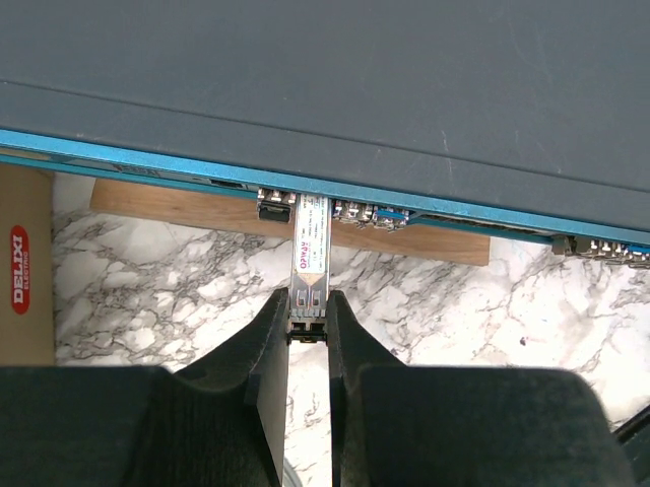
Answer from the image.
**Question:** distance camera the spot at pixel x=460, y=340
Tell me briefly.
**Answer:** Roughly 44.8 centimetres from the viewpoint.

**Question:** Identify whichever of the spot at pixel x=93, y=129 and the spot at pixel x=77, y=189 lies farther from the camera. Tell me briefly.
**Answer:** Looks like the spot at pixel x=77, y=189.

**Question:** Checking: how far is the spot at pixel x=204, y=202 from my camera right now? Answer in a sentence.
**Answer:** It's 42.8 centimetres away.

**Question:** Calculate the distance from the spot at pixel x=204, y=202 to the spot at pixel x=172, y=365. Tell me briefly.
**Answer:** About 17.5 centimetres apart.

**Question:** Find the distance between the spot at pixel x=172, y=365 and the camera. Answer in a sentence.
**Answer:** That's 41.3 centimetres.

